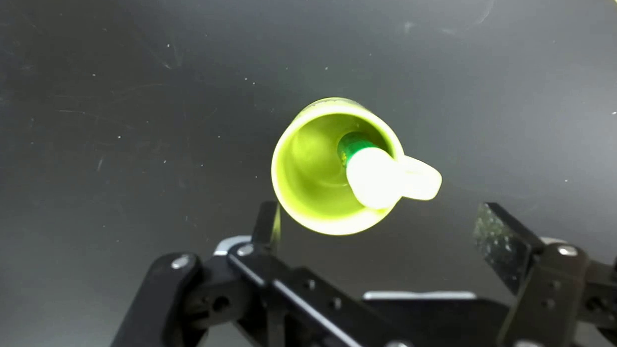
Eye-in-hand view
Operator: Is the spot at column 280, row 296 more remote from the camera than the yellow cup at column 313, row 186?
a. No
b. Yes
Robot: a
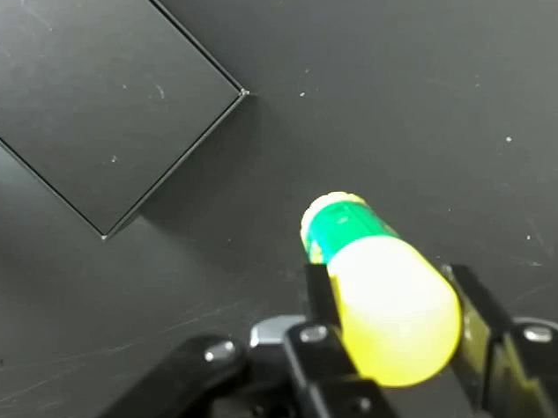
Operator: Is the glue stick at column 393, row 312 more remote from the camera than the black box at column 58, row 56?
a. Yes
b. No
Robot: b
